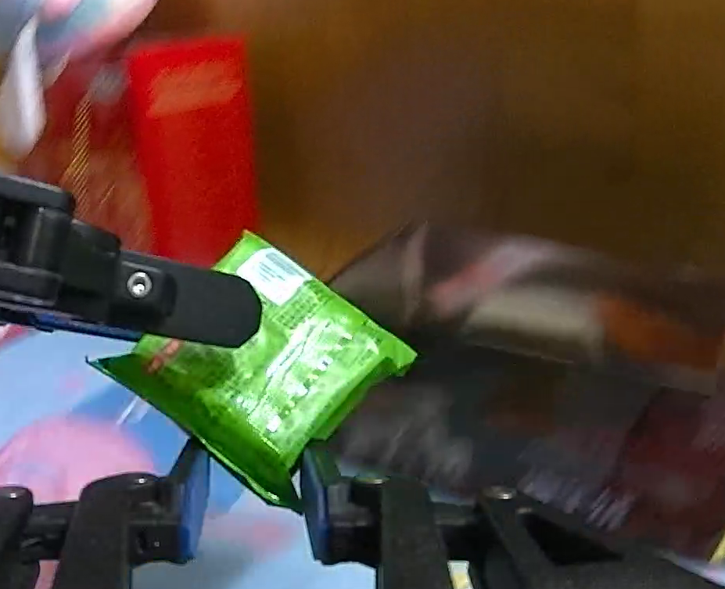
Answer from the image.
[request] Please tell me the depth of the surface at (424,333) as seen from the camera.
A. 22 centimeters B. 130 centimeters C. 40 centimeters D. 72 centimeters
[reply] A
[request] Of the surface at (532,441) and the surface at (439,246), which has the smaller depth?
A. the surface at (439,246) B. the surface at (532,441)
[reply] B
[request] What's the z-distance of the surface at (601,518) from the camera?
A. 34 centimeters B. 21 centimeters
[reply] B
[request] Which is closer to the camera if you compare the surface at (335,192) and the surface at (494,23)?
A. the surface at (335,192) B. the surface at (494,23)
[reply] B
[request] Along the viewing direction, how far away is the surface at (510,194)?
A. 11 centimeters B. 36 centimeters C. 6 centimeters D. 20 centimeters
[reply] B
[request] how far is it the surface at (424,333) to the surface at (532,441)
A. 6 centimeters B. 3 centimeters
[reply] A
